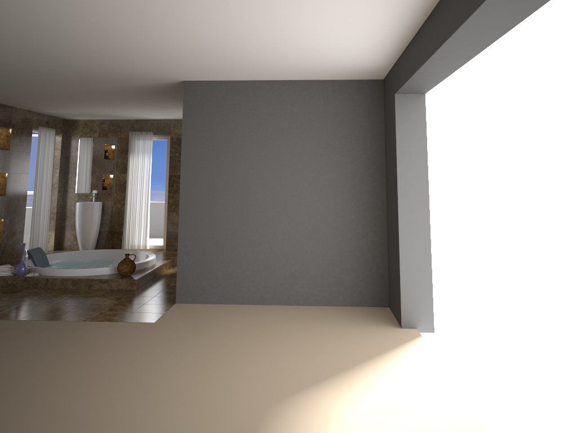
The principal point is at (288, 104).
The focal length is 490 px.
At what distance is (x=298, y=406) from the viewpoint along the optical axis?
117 inches

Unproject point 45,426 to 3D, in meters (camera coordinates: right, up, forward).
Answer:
(-1.35, -1.79, 2.71)

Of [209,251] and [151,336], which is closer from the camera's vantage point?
[151,336]

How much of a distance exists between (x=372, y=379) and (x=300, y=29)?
8.36 ft

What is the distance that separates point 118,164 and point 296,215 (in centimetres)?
530

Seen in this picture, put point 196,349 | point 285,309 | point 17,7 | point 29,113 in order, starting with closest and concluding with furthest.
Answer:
point 17,7 < point 196,349 < point 285,309 < point 29,113

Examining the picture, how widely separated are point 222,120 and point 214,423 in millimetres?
3324

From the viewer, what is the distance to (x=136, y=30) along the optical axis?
12.4 feet

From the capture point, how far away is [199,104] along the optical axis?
224 inches

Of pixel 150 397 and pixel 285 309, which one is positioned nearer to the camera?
pixel 150 397

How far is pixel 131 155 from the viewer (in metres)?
9.50

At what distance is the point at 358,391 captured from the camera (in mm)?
3175

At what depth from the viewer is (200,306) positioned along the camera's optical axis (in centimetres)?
523

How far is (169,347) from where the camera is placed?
157 inches

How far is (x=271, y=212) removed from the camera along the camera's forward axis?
17.9 feet

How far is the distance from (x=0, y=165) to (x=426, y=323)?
6.61m

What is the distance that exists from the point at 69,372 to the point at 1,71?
3281mm

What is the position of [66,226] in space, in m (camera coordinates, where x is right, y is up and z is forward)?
(-4.27, -2.34, 9.36)

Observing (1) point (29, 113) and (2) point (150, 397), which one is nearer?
(2) point (150, 397)

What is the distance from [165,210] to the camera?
9414 millimetres

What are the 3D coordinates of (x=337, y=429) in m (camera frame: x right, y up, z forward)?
(0.27, -1.80, 2.70)

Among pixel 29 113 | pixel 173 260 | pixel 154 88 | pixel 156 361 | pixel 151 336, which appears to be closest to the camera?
pixel 156 361

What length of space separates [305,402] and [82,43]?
3.21 meters
